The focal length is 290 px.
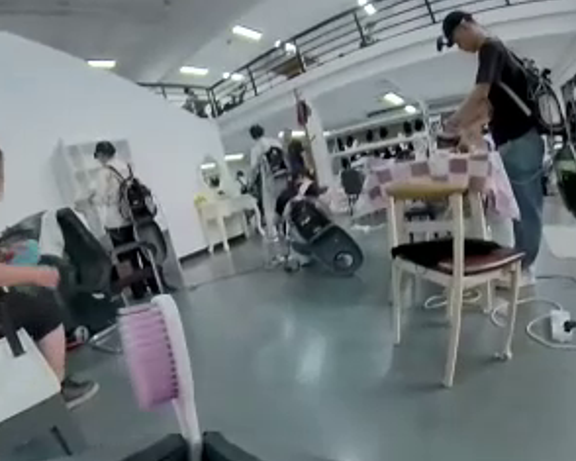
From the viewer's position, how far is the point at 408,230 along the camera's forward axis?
5.123 feet

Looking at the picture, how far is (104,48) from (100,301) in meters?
6.469

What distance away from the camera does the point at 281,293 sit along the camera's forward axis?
220.6 cm

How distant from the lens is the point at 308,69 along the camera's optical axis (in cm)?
540.8

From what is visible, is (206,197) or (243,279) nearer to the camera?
(243,279)

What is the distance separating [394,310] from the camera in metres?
1.323

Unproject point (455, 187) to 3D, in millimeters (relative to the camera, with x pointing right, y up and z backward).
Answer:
(473, 129, -849)

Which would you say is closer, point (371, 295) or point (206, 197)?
point (371, 295)

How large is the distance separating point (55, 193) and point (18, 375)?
9.619 feet

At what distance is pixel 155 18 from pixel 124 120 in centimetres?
377.3

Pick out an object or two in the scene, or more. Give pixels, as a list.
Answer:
- pink toothbrush [151,352]

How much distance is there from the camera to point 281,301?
2.054 metres

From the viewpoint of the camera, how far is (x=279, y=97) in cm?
575.0

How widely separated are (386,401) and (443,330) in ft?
1.806

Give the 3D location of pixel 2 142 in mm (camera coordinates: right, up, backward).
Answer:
(-2822, 1098, -2173)

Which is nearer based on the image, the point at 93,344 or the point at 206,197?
the point at 93,344

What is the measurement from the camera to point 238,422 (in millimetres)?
903

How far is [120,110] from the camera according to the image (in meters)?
3.465
